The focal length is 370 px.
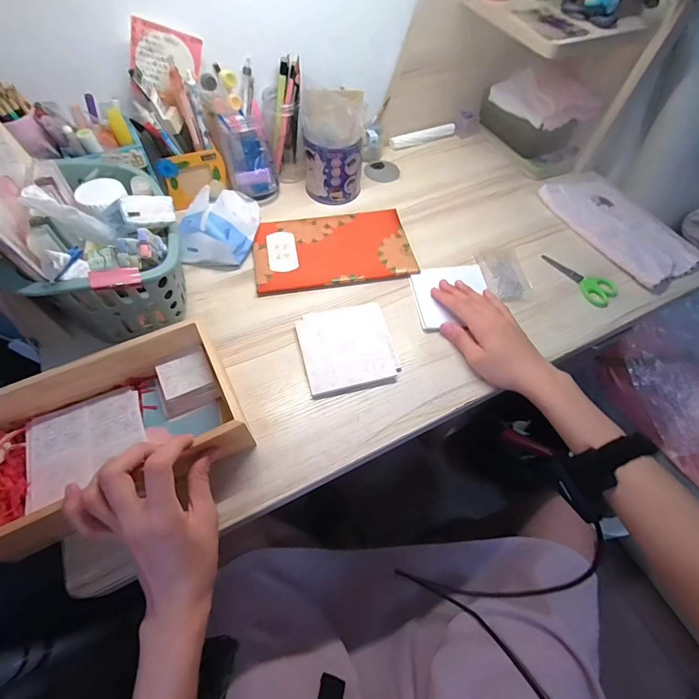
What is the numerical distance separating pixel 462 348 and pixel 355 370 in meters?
0.13

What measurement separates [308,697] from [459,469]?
0.75 meters

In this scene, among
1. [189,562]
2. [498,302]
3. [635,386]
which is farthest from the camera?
[635,386]

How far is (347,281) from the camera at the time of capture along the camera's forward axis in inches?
19.40

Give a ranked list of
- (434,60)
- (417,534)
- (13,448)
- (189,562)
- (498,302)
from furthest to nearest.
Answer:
1. (417,534)
2. (434,60)
3. (498,302)
4. (13,448)
5. (189,562)

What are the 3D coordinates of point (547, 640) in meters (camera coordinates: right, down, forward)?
(0.249, 0.367, 0.470)

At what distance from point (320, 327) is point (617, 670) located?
1.22m

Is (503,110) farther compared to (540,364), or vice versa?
(503,110)

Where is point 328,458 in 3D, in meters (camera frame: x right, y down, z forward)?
(-0.022, 0.113, 0.385)

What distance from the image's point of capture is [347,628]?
55.3cm

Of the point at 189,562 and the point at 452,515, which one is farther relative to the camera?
the point at 452,515

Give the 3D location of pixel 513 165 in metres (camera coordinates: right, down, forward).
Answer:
(0.295, -0.331, 0.669)

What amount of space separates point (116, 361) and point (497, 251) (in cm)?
50.3

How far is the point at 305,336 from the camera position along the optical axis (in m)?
0.45

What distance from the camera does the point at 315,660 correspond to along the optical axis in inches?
18.95

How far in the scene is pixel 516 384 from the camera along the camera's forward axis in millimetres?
396

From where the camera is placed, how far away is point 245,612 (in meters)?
0.49

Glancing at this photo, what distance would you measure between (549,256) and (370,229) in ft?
0.88

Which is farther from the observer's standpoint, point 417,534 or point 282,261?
point 417,534

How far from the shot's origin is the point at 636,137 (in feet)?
2.24

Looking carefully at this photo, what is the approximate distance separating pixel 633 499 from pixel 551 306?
265mm

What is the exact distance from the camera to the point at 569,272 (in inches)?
21.09

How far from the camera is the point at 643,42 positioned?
0.52 metres
